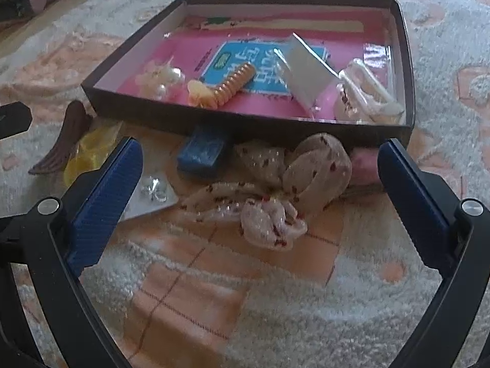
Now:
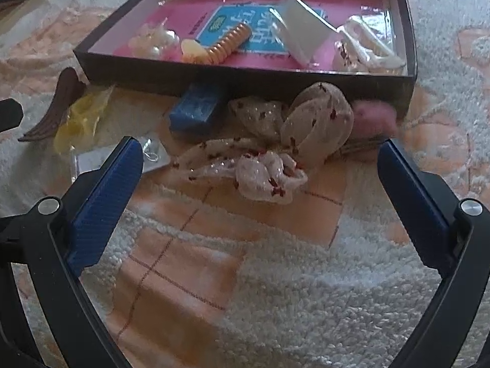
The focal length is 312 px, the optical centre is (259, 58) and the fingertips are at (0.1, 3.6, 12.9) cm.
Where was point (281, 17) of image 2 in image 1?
[285, 57]
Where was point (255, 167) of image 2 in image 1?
[259, 215]
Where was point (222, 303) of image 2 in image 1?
[226, 333]
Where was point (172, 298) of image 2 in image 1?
[180, 327]
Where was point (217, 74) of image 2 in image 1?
[222, 118]
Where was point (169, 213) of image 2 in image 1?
[177, 251]
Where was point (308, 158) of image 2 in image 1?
[308, 205]
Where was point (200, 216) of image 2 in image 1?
[206, 254]
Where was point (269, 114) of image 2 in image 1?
[272, 161]
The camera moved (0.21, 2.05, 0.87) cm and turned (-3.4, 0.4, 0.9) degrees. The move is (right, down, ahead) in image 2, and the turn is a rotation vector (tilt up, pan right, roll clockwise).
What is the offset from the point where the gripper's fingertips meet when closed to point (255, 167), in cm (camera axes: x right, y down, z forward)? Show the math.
Same point in image 1: (259, 215)
Lens distortion: too large to triangulate
Depth ≈ 14.1 cm
Right of the camera ≈ -0.2 cm
Down from the camera ≈ 5.1 cm
Offset = (right, down, depth) - fingertips = (-0.2, 5.1, 14.1) - (0.1, 3.6, 12.9) = (-0.3, 1.5, 1.2) cm
Would the fingertips close on that exact spot? maybe
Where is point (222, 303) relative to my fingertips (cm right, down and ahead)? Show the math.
Same point in image 1: (226, 333)
Lens distortion: too large to triangulate
Depth ≈ 11.3 cm
Right of the camera ≈ -1.8 cm
Down from the camera ≈ 11.6 cm
Offset = (right, down, depth) - fingertips = (-1.8, 11.6, 11.3) - (0.1, 3.6, 12.9) = (-1.9, 8.0, -1.6) cm
Would the fingertips close on that exact spot? no
